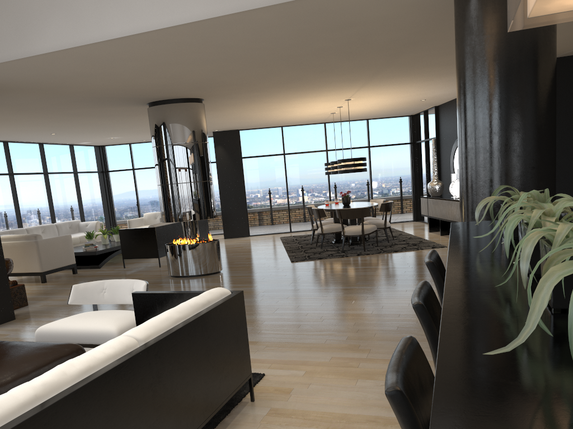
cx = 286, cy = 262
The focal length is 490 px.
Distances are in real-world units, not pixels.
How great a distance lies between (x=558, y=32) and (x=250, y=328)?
4.61 meters

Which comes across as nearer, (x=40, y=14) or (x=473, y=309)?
(x=473, y=309)

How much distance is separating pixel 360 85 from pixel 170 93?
2869 mm

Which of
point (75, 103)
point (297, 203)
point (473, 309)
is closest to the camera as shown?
point (473, 309)

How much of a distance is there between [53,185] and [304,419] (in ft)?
36.3

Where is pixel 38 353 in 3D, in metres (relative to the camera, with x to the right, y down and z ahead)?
(-1.56, 0.58, 3.12)

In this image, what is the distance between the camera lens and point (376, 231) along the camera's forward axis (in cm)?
914

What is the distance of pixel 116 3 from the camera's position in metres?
4.19

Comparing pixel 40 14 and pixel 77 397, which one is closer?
pixel 77 397

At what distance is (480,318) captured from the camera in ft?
3.70

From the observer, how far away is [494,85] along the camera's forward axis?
364cm

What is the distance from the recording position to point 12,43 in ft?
15.1

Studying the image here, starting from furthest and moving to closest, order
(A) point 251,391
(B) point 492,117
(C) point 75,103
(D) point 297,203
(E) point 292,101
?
(D) point 297,203
(E) point 292,101
(C) point 75,103
(B) point 492,117
(A) point 251,391

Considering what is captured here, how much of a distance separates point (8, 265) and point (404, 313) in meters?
5.21

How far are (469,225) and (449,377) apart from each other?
7.10ft

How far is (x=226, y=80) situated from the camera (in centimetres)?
638

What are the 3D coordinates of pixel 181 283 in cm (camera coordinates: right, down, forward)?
(-158, 33, 743)

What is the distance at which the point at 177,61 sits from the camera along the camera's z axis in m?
5.21

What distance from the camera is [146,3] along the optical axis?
13.5 feet

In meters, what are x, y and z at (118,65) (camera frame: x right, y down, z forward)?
(-1.76, -2.06, 5.18)

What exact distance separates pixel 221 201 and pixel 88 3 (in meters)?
8.45

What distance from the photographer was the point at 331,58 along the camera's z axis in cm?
569

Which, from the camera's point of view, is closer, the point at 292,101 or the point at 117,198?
the point at 292,101
